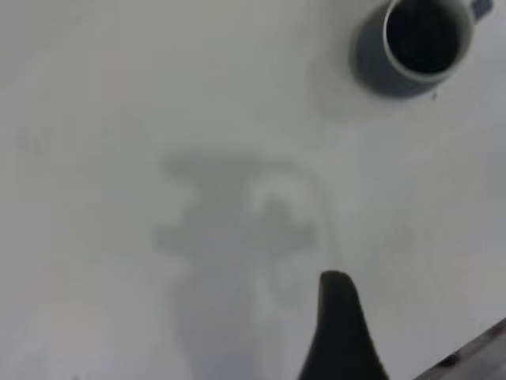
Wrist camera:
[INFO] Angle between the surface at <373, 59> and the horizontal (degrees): 89 deg
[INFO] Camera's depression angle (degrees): 88 deg
